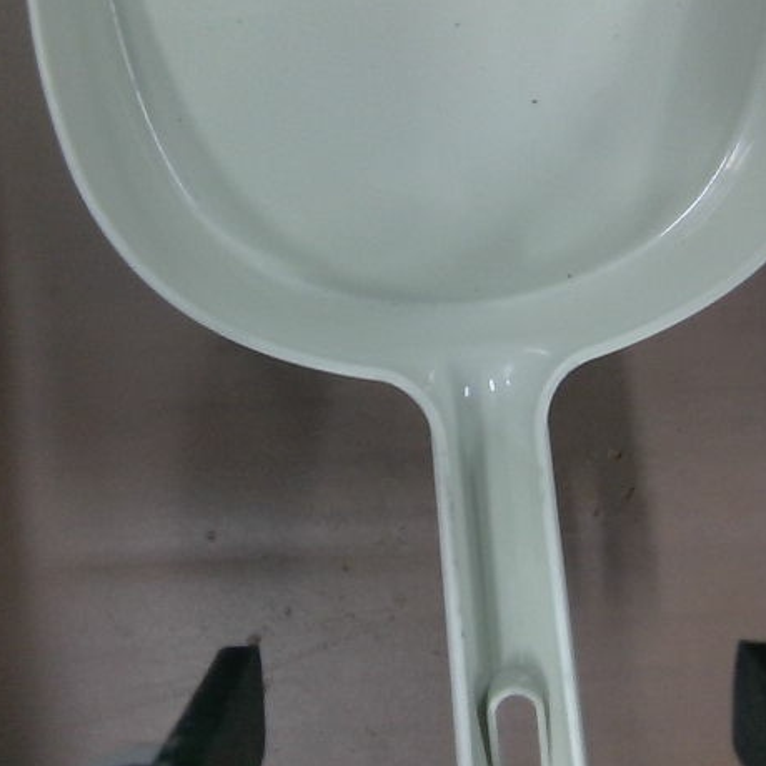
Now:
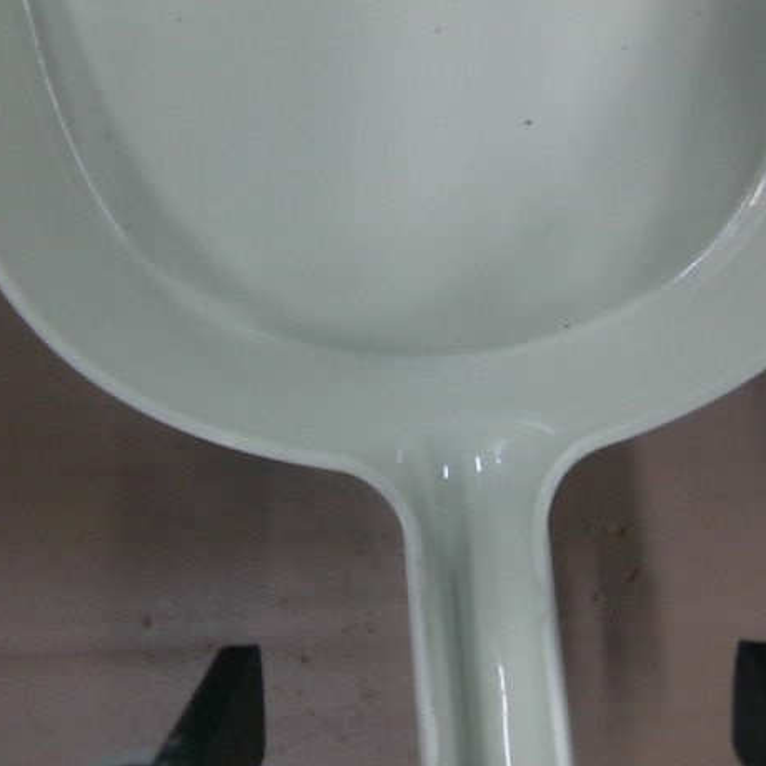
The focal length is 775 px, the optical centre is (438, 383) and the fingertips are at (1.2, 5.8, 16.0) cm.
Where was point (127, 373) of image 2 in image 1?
[206, 307]
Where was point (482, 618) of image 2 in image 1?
[495, 509]
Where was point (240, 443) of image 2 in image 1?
[299, 359]
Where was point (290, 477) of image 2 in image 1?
[335, 410]
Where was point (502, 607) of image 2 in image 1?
[512, 497]
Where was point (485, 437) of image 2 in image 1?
[497, 361]
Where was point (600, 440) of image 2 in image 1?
[588, 355]
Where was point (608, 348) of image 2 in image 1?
[603, 291]
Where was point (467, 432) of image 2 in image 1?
[483, 358]
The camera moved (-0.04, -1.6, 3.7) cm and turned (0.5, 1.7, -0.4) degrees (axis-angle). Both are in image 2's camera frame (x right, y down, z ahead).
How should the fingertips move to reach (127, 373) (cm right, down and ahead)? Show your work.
In image 1: (206, 307)
Lens distortion: small
Corrected for the turn = (206, 307) rotated by (-0.5, -1.7, 0.4) degrees = (181, 311)
Parallax in y = 311 - 373 = -62 px
Pixels from centre = 311 - 383 = -72 px
Depth = (focal length · move down - pixels from centre · move ahead) / parallax = (775 · (-1.6) - (-72) · 3.7) / (-62) = (-1240 - (-266.4)) / (-62) = -973.6 / (-62) = 15.7 cm
Right of the camera = (x - centre x) · depth / focal length = (127 - 438) · 15.7 / 775 = -6.3 cm
Down from the camera = (y - centre y) · depth / focal length = (373 - 383) · 15.7 / 775 = -0.2 cm
From the fingertips = (right, down, depth) - fingertips = (-6.3, -0.2, 15.7) - (1.2, 5.8, 16.0) = (-7.5, -6.0, -0.3) cm
Is that point where the fingertips would close? no
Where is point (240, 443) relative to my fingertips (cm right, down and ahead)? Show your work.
In image 1: (299, 359)
Lens distortion: small
Corrected for the turn = (299, 359) rotated by (-0.5, -1.7, 0.4) degrees = (275, 365)
Parallax in y = 365 - 443 = -78 px
Pixels from centre = 365 - 383 = -18 px
Depth = (focal length · move down - pixels from centre · move ahead) / parallax = (775 · (-1.6) - (-18) · 3.7) / (-78) = (-1240 - (-66.6)) / (-78) = -1173.4 / (-78) = 15.0 cm
Right of the camera = (x - centre x) · depth / focal length = (240 - 438) · 15.0 / 775 = -3.8 cm
Down from the camera = (y - centre y) · depth / focal length = (443 - 383) · 15.0 / 775 = 1.2 cm
From the fingertips = (right, down, depth) - fingertips = (-3.8, 1.2, 15.0) - (1.2, 5.8, 16.0) = (-5.0, -4.6, -1.0) cm
Is that point where the fingertips would close? no
